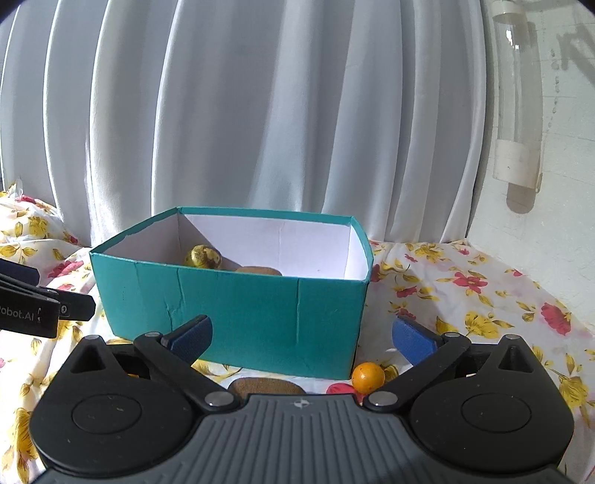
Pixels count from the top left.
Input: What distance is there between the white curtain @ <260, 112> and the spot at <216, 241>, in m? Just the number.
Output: 0.250
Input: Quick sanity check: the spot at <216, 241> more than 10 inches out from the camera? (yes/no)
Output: Yes.
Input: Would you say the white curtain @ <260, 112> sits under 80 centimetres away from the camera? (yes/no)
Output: Yes.
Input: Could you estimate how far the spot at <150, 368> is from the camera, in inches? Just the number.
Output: 2.8
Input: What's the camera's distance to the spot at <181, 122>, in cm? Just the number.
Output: 42.7
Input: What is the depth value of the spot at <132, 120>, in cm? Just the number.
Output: 41.3
